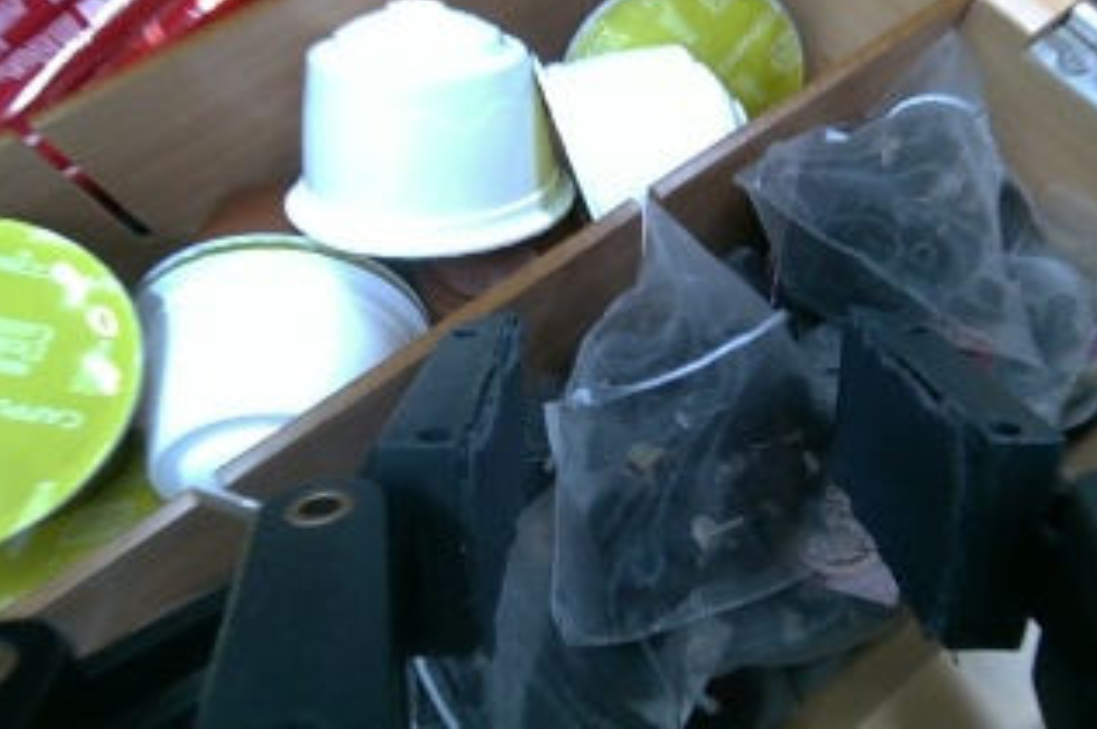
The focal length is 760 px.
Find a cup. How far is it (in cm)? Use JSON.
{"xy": [435, 182], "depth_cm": 12.2}
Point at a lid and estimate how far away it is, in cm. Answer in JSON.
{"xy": [12, 341], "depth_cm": 10.9}
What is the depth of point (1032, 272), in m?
0.128
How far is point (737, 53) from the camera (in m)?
0.150
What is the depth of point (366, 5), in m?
0.135
